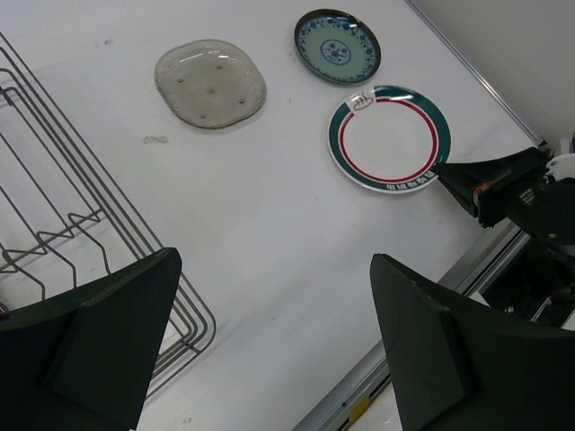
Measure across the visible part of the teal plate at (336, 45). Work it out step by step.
Physical span ≈ 15.2 cm
Opposite edges: (295, 25), (378, 67)
Span in the image = √((378 - 295)² + (67 - 25)²) = 93 px
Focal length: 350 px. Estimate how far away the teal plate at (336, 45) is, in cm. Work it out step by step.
Distance = focal length · physical span / span in the image = 350 · 15.2 / 93 = 57.2 cm
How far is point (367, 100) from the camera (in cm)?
56.9
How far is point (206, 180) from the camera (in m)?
0.462
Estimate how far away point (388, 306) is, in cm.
12.2
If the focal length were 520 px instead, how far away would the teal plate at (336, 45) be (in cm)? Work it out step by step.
Distance = focal length · physical span / span in the image = 520 · 15.2 / 93 = 85.0 cm
